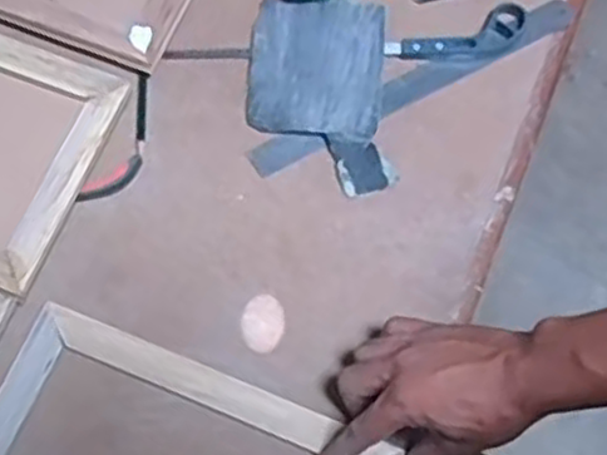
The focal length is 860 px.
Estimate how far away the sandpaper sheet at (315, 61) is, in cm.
74.0
